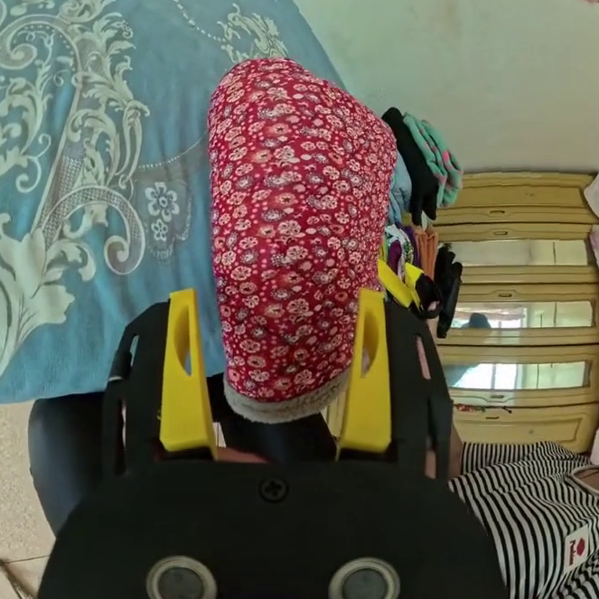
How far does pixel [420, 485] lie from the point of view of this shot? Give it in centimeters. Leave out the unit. 4.8
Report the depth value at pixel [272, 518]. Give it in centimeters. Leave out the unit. 4.2
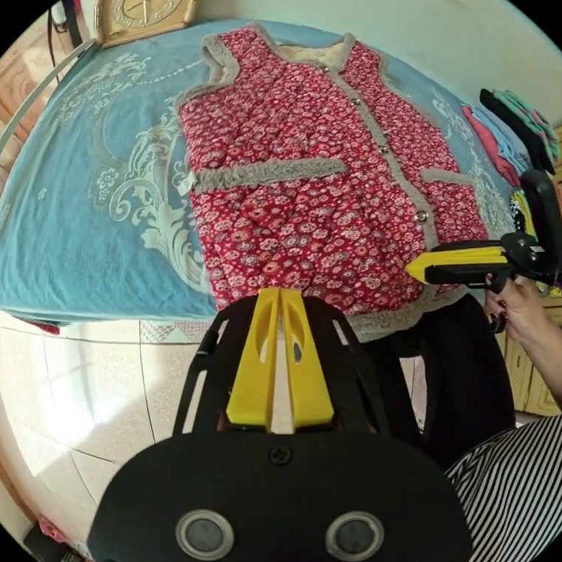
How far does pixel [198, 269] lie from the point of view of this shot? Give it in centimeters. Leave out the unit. 28.0
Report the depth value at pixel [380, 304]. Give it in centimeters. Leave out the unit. 27.4
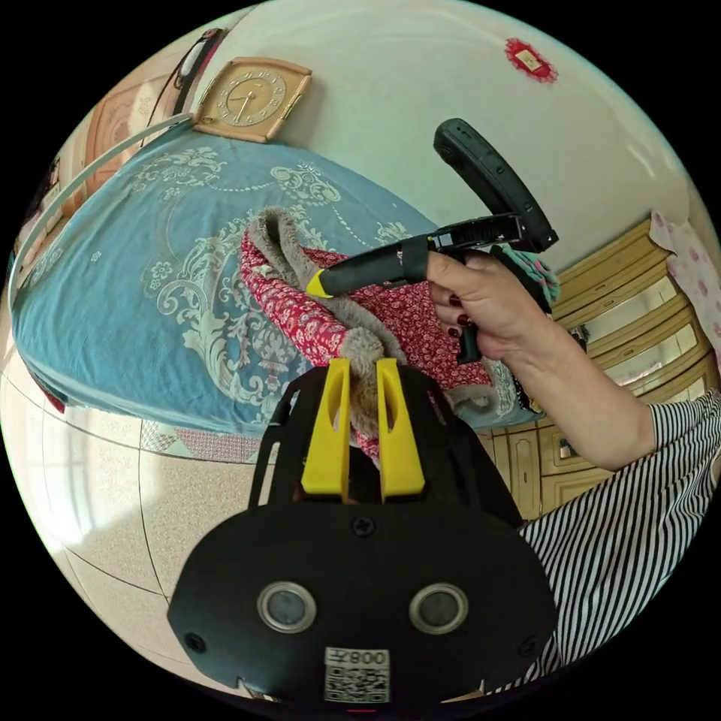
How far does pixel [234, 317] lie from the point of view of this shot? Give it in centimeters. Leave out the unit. 31.6
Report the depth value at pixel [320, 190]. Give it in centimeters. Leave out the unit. 56.7
